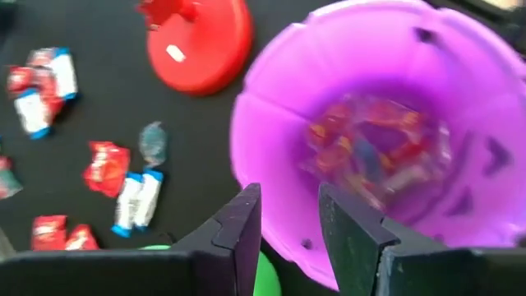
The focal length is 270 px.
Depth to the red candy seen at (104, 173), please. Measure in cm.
41.6
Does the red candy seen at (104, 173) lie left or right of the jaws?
left
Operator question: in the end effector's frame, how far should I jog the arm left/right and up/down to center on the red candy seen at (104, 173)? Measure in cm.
26.8 to the left and 12.7 down
